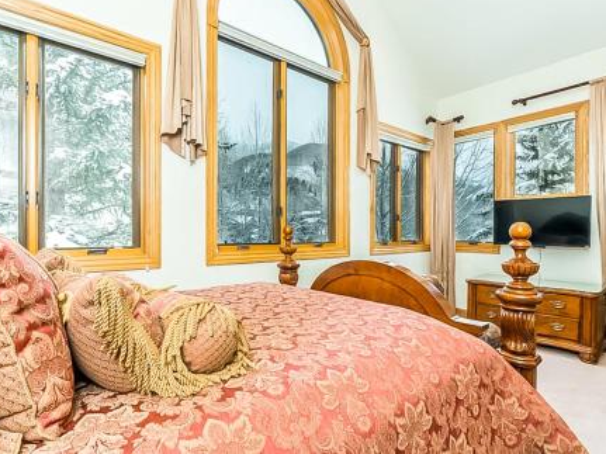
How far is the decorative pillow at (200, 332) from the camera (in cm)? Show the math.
Endpoints: (161, 343), (246, 343)
Real size ≈ 19.5 cm
Apparent size = 246 - 161 = 85 px
Focal length ≈ 360 px
Depth = focal length * real size / apparent size = 360 * 19.5 / 85 = 82.6 cm
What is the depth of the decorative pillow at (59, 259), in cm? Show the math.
Endpoints: (39, 250), (81, 272)
Real size ≈ 16.3 cm
Apparent size = sqrt((81 - 39)^2 + (272 - 250)^2) = 47 px
Depth = focal length * real size / apparent size = 360 * 16.3 / 47 = 124.9 cm
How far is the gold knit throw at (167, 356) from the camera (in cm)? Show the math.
Endpoints: (94, 327), (252, 363)
Real size ≈ 33.6 cm
Apparent size = sqrt((252 - 94)^2 + (363 - 327)^2) = 162 px
Depth = focal length * real size / apparent size = 360 * 33.6 / 162 = 74.7 cm
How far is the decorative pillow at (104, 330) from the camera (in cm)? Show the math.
Endpoints: (111, 274), (111, 390)
Real size ≈ 23.1 cm
Apparent size = 390 - 274 = 116 px
Depth = focal length * real size / apparent size = 360 * 23.1 / 116 = 71.7 cm
